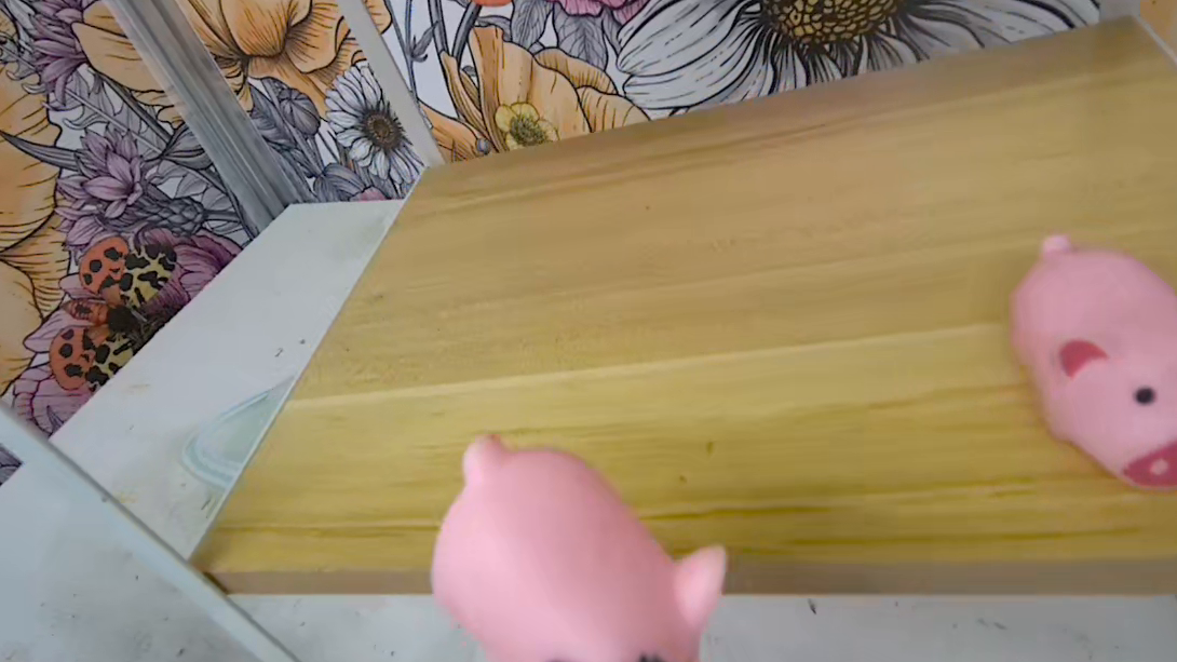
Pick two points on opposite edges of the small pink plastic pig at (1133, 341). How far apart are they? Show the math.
Physical span ~ 3.5 cm
Edge pixels: (1088, 454), (1160, 278)
Span in the image = sqrt((1160 - 1088)**2 + (454 - 278)**2) = 190 px
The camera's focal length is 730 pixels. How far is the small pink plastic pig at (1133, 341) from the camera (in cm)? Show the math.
Distance = focal length * physical span / span in the image = 730 * 3.5 / 190 = 13.4 cm
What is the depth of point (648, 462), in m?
0.180
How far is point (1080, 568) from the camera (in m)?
0.135
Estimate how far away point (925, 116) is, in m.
0.251
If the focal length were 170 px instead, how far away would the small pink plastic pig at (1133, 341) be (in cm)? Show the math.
Distance = focal length * physical span / span in the image = 170 * 3.5 / 190 = 3.1 cm
